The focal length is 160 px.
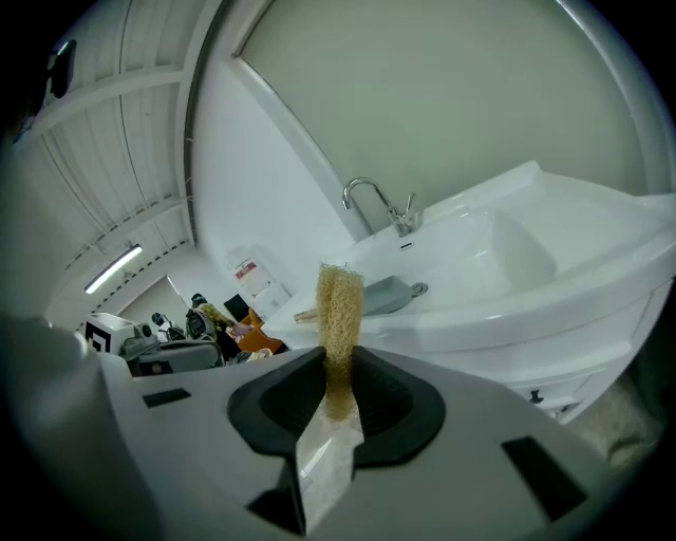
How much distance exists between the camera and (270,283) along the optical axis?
1528 millimetres

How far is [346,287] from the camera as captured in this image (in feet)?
0.338

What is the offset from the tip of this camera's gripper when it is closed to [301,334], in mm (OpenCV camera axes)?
(-88, 113, 282)

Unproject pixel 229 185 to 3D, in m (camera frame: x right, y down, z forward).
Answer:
(-0.951, -0.739, 1.139)

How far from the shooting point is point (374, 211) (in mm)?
779

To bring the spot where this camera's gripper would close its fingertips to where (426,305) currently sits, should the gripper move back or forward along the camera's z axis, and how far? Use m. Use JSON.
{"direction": "forward", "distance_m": 0.292}

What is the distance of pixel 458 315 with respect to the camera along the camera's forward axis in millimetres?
158

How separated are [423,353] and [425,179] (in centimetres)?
67.0

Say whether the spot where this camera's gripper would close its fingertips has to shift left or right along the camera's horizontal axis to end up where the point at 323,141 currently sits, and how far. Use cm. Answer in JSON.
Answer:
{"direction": "left", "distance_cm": 7.0}

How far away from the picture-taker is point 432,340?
0.176m

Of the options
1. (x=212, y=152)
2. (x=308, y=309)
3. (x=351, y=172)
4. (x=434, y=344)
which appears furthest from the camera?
(x=212, y=152)

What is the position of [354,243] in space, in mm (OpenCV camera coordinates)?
(78, -130, 775)

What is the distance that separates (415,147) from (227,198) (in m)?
1.572

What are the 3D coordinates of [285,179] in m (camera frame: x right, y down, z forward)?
(-0.291, -0.501, 0.786)

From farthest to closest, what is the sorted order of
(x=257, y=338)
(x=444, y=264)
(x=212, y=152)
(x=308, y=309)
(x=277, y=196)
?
(x=257, y=338)
(x=212, y=152)
(x=277, y=196)
(x=308, y=309)
(x=444, y=264)

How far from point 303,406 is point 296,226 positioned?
97.1cm

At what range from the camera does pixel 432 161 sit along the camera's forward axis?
0.515m

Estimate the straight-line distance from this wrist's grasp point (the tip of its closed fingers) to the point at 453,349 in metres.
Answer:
0.170

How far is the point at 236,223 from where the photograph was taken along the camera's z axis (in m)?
1.415

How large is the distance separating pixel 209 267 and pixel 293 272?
12.291ft

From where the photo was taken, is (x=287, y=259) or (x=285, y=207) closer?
(x=285, y=207)

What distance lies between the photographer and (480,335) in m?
0.135

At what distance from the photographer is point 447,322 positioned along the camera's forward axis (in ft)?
0.530

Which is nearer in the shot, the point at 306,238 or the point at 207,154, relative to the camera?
the point at 306,238

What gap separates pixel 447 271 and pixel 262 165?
3.615 ft

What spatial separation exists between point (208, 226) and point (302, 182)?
7.705 feet
